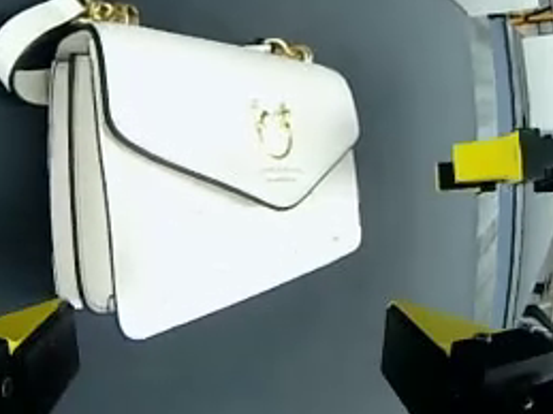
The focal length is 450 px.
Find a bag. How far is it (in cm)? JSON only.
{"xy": [197, 182], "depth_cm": 21.1}
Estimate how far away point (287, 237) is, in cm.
25.7
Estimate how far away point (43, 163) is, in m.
0.216
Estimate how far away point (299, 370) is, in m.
0.360
